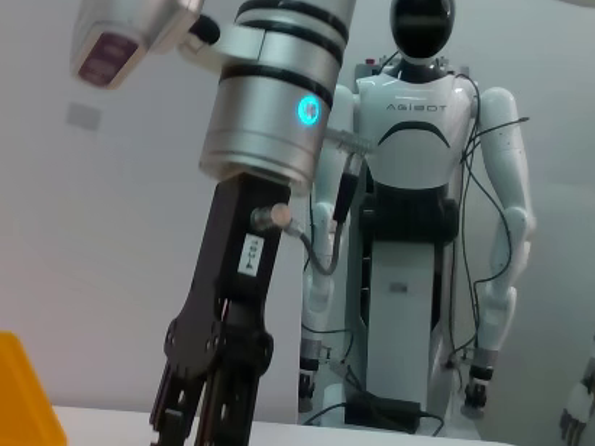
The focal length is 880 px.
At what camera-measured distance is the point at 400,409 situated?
2.462m

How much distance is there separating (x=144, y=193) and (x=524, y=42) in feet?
6.879

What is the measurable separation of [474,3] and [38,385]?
2356 mm

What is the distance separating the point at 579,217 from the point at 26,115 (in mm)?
2211

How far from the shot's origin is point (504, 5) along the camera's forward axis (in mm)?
2636

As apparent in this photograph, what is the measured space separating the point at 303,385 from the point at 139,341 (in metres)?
1.714

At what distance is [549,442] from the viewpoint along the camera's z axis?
2.770m

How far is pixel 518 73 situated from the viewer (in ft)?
8.715

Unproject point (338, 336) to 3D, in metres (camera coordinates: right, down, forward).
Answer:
(0.114, 0.322, 2.515)

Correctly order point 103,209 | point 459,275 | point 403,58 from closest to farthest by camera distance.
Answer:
point 103,209, point 403,58, point 459,275

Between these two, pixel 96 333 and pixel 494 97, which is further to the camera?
pixel 494 97

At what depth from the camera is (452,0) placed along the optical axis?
2.157 meters

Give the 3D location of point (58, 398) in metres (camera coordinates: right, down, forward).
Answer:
(-0.214, 0.158, 0.785)

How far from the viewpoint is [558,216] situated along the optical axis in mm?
2702

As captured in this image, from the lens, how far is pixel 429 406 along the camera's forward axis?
8.244 feet

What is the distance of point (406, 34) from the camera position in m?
2.159

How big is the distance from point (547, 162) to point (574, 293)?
1.310 feet

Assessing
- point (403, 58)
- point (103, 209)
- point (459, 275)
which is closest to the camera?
point (103, 209)

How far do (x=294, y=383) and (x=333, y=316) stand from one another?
1.723 metres

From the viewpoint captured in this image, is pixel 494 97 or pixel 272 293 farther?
pixel 494 97

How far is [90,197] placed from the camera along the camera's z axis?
776 mm

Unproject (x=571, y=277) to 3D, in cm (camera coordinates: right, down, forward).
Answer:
(81.2, 16.1, 272.1)

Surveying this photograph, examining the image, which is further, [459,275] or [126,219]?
[459,275]
